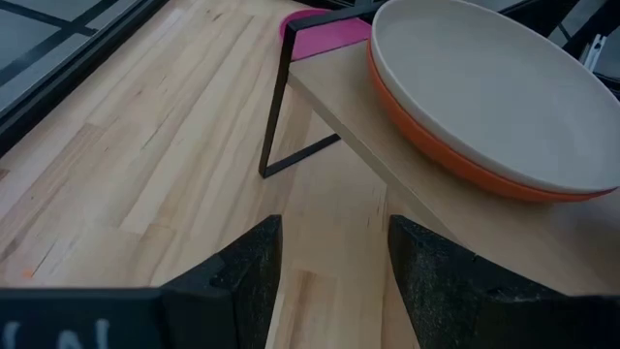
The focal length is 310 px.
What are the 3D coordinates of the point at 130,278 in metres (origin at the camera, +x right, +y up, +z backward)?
(-0.152, -0.084, -0.260)

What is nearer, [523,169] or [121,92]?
[523,169]

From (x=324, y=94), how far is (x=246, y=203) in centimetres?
15.4

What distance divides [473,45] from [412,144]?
126 mm

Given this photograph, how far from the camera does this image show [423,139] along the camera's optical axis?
18.4 centimetres

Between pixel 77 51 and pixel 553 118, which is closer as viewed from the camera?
pixel 553 118

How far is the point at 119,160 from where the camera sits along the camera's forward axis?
0.322 metres

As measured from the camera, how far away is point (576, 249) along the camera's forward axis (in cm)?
19.4

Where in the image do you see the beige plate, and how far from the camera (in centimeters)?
(484, 88), 24.3 centimeters

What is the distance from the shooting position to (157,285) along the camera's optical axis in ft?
0.862

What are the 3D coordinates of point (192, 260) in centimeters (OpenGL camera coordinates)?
(-10.8, -7.4, -28.1)

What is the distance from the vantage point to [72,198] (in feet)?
0.944

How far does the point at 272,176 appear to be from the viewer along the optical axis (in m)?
0.357

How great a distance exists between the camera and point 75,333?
3.5 centimetres

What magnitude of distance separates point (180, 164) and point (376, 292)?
242mm

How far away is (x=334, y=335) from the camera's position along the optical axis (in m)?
0.273

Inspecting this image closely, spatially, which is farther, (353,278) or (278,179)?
(278,179)

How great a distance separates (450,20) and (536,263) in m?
0.203

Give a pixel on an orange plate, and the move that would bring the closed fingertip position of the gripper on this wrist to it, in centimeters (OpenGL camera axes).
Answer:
(436, 145), offset (6.1, 3.8, -7.0)
